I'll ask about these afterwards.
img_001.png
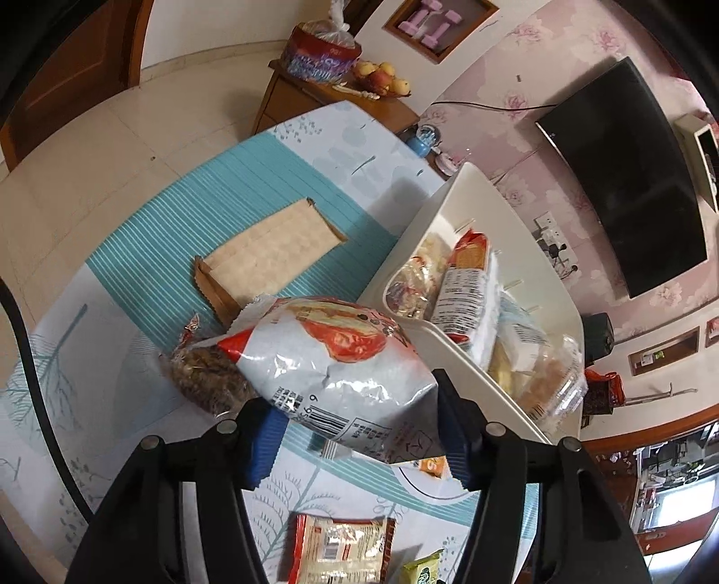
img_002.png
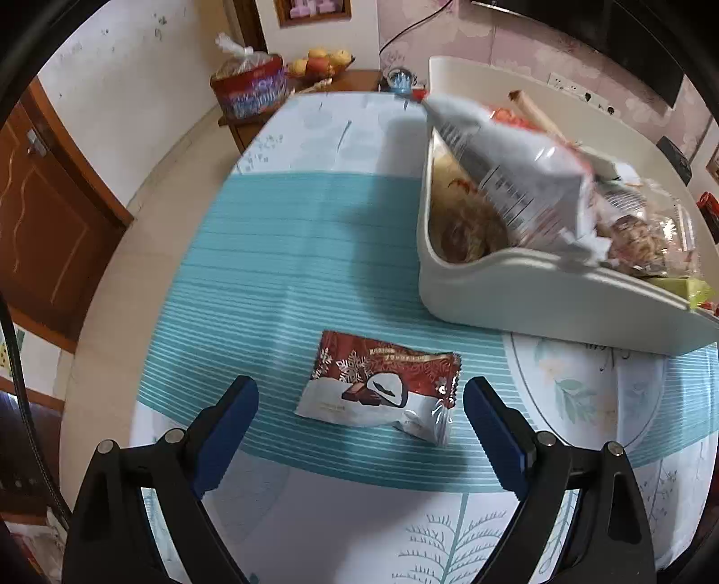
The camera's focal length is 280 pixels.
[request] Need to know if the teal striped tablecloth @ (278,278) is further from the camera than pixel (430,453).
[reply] yes
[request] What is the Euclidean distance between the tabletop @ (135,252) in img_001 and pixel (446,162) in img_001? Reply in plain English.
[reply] Somewhere around 46.2 inches.
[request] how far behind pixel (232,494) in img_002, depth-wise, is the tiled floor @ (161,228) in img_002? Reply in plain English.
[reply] Around 41.9 inches deeper.
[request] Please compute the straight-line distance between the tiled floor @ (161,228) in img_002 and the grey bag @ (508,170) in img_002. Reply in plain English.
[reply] Close to 63.8 inches.
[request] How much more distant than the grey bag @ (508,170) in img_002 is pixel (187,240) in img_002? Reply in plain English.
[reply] Depth difference is 41.1 inches.
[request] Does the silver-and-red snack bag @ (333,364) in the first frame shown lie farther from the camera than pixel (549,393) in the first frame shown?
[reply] no
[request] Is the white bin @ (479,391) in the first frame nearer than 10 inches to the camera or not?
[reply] yes
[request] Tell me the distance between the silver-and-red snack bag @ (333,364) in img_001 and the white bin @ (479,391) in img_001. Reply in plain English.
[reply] Somewhere around 5.0 inches.
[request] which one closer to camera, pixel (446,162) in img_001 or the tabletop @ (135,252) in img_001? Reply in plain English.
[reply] The tabletop @ (135,252) in img_001 is closest.
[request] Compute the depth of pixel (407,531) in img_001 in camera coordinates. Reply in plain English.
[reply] 6.9 inches, roughly.
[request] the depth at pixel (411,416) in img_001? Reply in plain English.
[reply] Looks like 3.6 inches.
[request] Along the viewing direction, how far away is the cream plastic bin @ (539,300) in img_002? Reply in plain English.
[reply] I'd say 4.1 inches.
